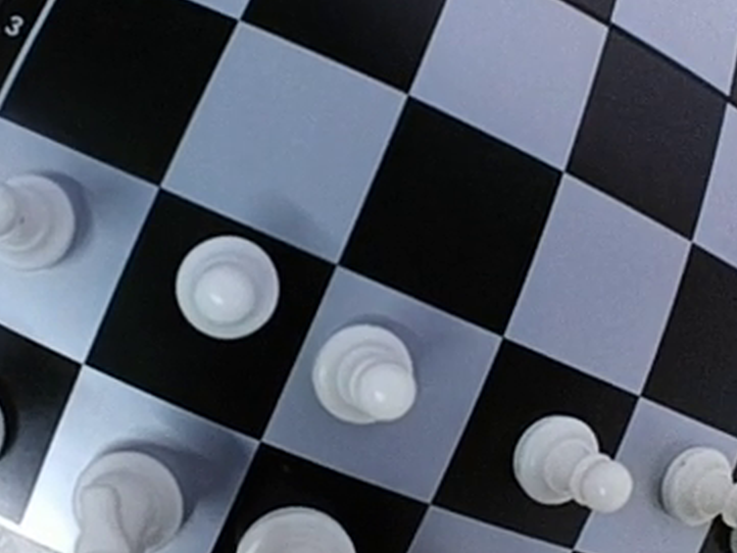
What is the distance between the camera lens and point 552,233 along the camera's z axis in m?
0.121

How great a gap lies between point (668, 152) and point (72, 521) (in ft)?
0.419

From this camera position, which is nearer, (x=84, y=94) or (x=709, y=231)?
(x=84, y=94)

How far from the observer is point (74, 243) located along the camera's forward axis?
10.4 cm

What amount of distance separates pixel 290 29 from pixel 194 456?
0.239 ft

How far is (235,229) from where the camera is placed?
11.0cm

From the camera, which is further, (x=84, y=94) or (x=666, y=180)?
(x=666, y=180)

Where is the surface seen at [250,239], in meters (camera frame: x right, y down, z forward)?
(-0.019, -0.006, 0.110)

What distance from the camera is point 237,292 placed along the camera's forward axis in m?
0.103

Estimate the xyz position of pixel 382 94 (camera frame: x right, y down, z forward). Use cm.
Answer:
(0.3, -3.1, 11.5)

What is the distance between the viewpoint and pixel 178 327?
108 millimetres

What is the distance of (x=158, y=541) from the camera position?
9.9 cm

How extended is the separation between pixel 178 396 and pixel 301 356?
0.021 meters

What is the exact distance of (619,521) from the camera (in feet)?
0.406

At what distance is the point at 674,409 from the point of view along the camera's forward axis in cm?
12.6

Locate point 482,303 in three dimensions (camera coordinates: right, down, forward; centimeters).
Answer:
(2.0, 0.5, 11.8)

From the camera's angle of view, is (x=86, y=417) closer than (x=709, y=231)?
Yes

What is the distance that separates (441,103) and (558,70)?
24 millimetres

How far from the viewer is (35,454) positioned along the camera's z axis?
103 mm

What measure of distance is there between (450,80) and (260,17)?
3.5 centimetres
